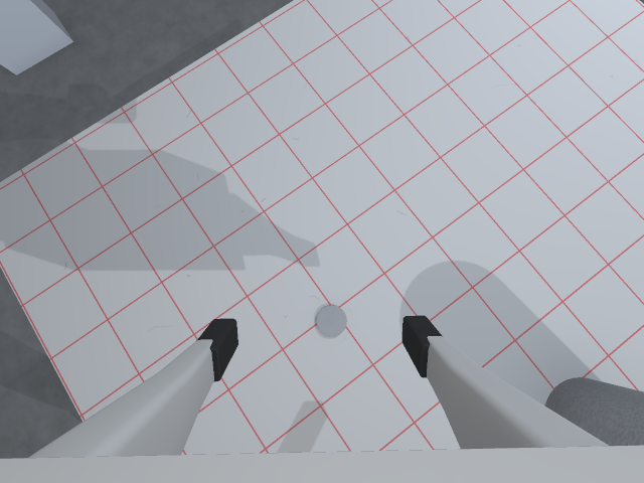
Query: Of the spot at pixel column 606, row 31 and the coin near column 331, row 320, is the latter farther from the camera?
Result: Nope
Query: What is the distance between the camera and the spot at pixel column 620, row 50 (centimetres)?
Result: The spot at pixel column 620, row 50 sits about 20.0 centimetres away.
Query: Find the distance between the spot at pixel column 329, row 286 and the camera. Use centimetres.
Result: Estimated at 17.5 centimetres.
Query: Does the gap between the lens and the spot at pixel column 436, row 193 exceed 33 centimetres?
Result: Nope
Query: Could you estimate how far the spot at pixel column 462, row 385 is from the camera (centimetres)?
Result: Around 7.1 centimetres.
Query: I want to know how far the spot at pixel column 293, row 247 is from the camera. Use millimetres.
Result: Roughly 179 millimetres from the viewpoint.
